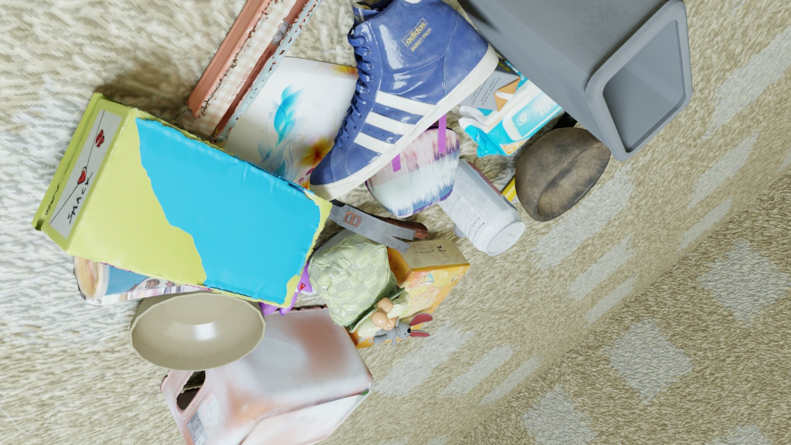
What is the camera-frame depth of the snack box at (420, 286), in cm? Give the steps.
Edges: (349, 332), (469, 267)
Physical size across the view ~ 22.6 cm
Apparent size = sqrt((469 - 349)**2 + (332 - 267)**2) = 136 px
Focal length ~ 570 px
Depth = focal length * physical size / apparent size = 570 * 22.6 / 136 = 94.7 cm
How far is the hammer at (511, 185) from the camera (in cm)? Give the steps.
Edges: (574, 118), (459, 237)
Physical size across the view ~ 27.7 cm
Apparent size = sqrt((574 - 459)**2 + (237 - 118)**2) = 165 px
Depth = focal length * physical size / apparent size = 570 * 27.7 / 165 = 95.7 cm
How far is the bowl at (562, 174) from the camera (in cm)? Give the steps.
Edges: (523, 207), (594, 136)
Physical size across the view ~ 16.1 cm
Apparent size = sqrt((594 - 523)**2 + (207 - 136)**2) = 100 px
Depth = focal length * physical size / apparent size = 570 * 16.1 / 100 = 91.8 cm
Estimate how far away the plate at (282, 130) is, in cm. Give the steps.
Edges: (324, 61), (271, 172)
Physical size across the view ~ 13.2 cm
Apparent size = sqrt((324 - 271)**2 + (172 - 61)**2) = 123 px
Depth = focal length * physical size / apparent size = 570 * 13.2 / 123 = 61.2 cm
